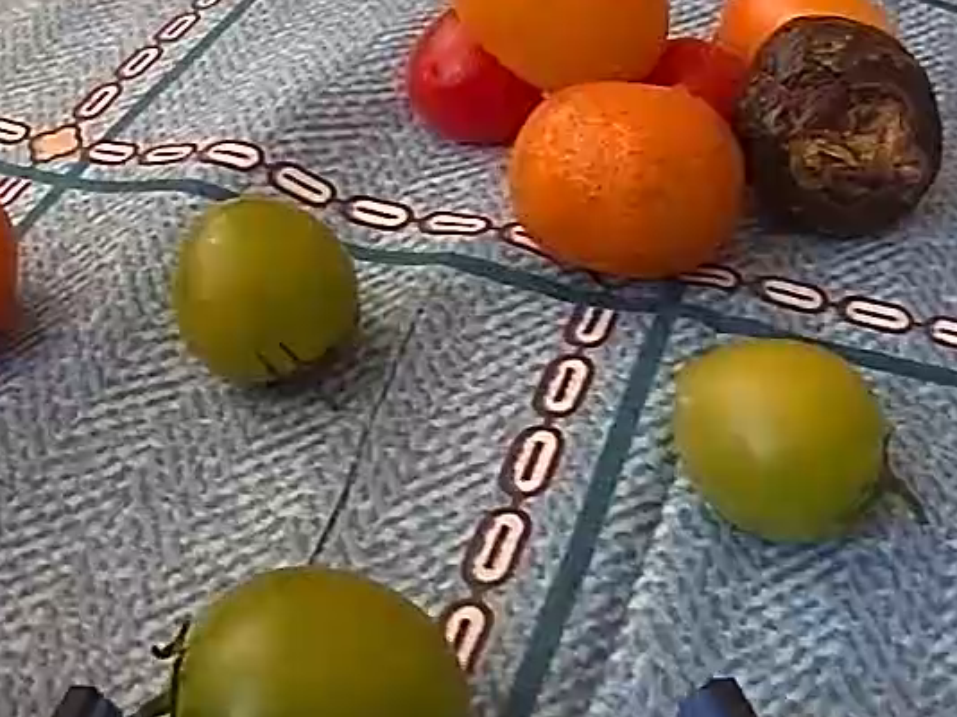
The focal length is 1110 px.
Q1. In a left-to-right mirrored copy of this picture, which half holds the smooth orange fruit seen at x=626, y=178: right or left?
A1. left

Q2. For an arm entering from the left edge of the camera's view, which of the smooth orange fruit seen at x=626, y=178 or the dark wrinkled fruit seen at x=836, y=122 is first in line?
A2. the smooth orange fruit

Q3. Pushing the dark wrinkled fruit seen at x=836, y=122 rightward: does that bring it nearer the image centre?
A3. no

